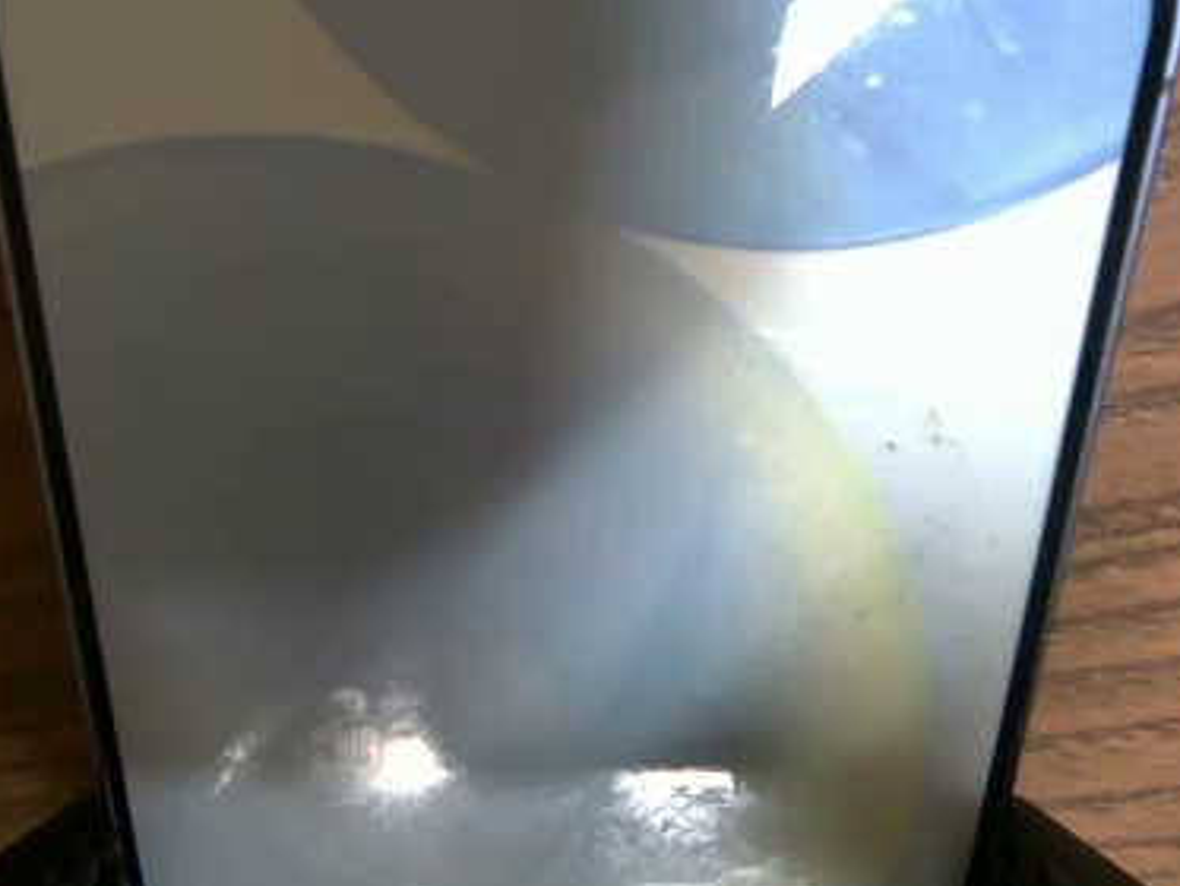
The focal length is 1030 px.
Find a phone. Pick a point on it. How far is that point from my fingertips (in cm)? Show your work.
Where the fingertips would meet: pixel (511, 855), depth ~ 9.5 cm
Phone: pixel (567, 558), depth ~ 7.2 cm
Forward = object depth - fingertip depth = 7.2 - 9.5 = -2.3 cm
Right of the fingertips ~ 0.4 cm
Down from the fingertips ~ -2.9 cm
Total distance = sqrt(forward**2 + right**2 + down**2) = sqrt((-2.3)**2 + 0.4**2 + (-2.9)**2) = 3.7 cm
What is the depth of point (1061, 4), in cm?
5.8
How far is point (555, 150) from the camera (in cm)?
6.1
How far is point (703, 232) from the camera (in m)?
0.063
